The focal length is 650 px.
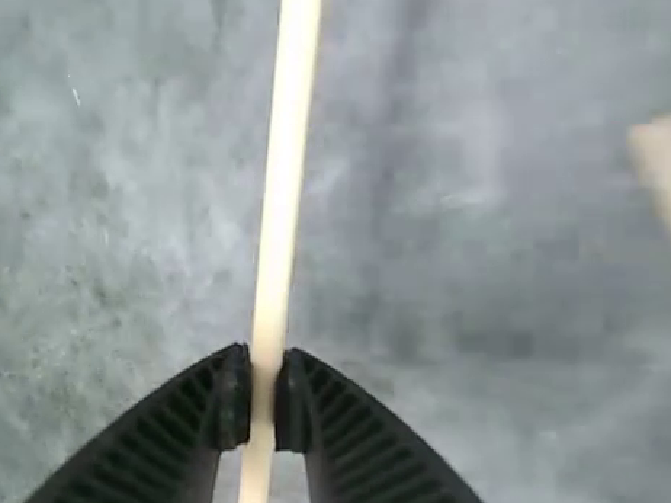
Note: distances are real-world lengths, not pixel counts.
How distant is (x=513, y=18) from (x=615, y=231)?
55 millimetres

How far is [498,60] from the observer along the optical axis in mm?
144

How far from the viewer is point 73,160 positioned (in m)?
0.145

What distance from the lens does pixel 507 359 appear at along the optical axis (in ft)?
0.545

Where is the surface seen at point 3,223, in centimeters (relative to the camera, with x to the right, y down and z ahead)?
(-7.6, -0.7, 14.9)

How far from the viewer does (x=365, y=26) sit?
139 millimetres

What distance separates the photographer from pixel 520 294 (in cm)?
16.1

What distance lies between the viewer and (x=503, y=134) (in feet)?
0.489

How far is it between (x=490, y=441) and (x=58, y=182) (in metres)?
0.125

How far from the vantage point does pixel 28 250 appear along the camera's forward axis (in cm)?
15.1

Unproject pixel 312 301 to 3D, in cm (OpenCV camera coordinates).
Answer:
(-0.6, 1.2, 15.9)

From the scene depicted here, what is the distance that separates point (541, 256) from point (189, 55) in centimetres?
9.3

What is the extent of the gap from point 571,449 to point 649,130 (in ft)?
0.274

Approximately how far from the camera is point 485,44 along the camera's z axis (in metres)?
0.142

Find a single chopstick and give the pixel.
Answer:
[289,133]

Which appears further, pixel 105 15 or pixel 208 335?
pixel 208 335

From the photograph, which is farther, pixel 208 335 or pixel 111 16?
pixel 208 335
